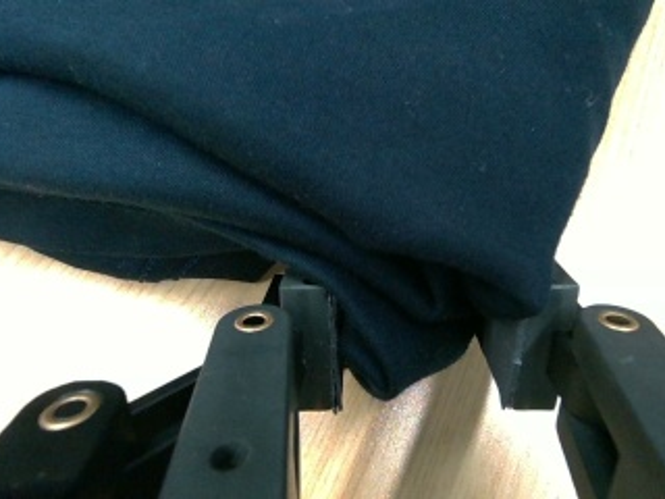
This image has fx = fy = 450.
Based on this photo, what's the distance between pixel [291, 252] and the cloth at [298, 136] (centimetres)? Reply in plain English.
Close to 2.1 centimetres.
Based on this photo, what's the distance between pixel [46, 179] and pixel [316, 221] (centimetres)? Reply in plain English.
Close to 4.8 centimetres.
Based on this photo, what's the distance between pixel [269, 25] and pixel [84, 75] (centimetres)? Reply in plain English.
Close to 3.5 centimetres.
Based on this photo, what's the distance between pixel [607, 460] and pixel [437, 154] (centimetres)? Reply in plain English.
Close to 5.3 centimetres.
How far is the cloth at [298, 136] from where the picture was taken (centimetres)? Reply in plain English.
It's roughly 7.0 centimetres from the lens.
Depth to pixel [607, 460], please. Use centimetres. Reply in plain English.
It's about 6.3 centimetres away.
